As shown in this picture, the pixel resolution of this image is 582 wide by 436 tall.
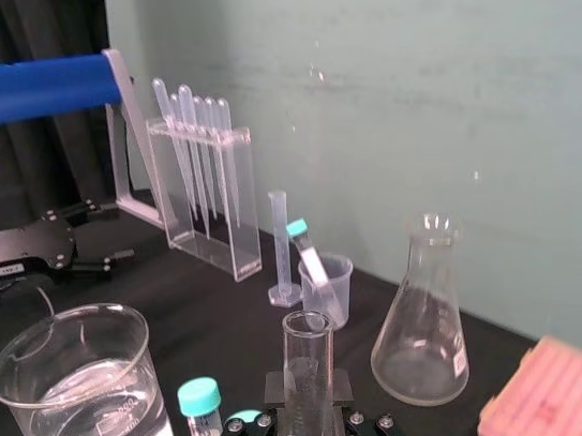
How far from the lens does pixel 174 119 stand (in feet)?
1.834

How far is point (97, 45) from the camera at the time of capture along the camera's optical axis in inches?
42.95

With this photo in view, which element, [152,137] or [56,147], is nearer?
[152,137]

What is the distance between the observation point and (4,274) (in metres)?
0.387

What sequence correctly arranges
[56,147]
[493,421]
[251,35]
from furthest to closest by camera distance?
1. [56,147]
2. [251,35]
3. [493,421]

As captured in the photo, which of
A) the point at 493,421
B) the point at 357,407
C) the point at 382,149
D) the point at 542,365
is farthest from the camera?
the point at 382,149

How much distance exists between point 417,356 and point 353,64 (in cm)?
57.7

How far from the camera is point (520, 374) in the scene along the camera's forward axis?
0.310 metres

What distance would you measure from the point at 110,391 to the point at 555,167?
2.012 feet

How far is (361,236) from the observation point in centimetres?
89.3

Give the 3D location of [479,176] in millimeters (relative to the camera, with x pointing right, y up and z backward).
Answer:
(297, 65, -672)

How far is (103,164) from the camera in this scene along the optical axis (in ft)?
3.025

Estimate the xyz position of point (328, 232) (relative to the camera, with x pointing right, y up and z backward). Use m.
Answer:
(0.084, -0.035, -0.959)

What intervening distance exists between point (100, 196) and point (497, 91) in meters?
0.805

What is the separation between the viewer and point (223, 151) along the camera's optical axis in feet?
1.572

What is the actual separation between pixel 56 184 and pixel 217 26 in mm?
546

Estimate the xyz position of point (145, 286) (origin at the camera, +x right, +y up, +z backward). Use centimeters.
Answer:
(-19.1, -9.0, -54.5)

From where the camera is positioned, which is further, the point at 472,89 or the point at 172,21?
the point at 172,21

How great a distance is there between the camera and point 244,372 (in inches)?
15.76

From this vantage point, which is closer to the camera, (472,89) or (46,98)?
(46,98)

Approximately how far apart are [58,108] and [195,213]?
0.236 m

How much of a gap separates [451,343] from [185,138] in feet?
1.248

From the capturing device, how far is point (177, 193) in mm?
626
